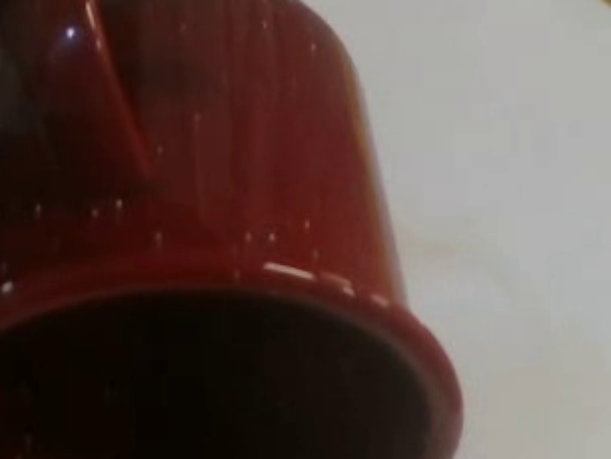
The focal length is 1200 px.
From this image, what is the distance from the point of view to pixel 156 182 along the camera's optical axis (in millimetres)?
185

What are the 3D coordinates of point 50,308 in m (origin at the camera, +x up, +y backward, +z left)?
(-0.011, -0.172, 0.036)

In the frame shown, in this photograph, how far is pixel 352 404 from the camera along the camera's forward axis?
0.232 metres

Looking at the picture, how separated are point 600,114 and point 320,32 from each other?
23.8 centimetres

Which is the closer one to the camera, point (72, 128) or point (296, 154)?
point (72, 128)

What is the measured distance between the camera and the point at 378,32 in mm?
430

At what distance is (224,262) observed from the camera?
0.573 feet

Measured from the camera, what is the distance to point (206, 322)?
0.879 ft

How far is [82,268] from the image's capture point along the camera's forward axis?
172 mm

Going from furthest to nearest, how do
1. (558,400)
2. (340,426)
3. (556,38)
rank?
1. (556,38)
2. (558,400)
3. (340,426)

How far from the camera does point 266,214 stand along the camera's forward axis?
7.31 inches

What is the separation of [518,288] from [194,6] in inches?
7.43

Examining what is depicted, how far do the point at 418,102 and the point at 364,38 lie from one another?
0.031 meters

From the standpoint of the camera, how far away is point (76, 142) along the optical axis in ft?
0.591

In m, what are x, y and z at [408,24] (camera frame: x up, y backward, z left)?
(0.073, -0.439, -0.037)

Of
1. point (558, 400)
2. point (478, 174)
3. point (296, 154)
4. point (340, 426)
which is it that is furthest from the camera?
point (478, 174)

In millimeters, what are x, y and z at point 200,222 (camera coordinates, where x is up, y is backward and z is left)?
(1, -180, 16)

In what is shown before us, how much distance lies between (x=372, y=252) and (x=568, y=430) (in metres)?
0.177

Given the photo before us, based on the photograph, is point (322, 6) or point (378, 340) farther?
point (322, 6)

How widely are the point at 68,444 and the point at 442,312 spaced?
148 millimetres

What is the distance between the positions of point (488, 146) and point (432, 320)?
8.3 centimetres

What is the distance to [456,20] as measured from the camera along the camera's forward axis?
1.475ft

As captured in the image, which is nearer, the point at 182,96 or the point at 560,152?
the point at 182,96
